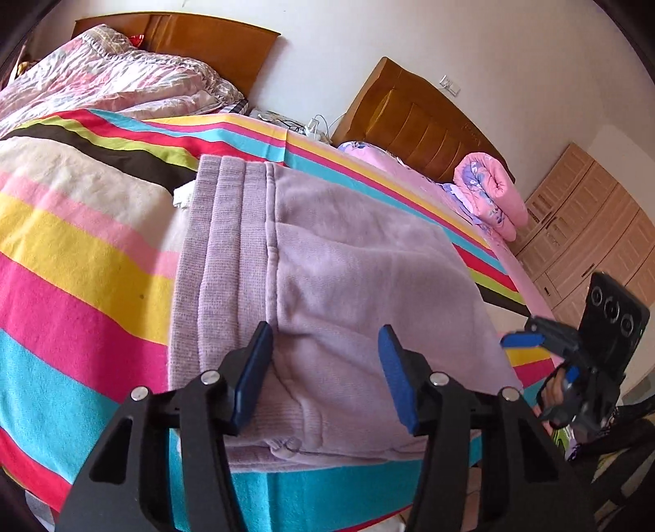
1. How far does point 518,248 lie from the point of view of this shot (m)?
2.333
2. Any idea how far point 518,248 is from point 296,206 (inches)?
122.1
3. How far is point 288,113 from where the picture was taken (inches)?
53.7
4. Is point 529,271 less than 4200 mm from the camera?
yes
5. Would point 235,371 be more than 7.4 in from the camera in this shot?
no
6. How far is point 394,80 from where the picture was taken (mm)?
1188
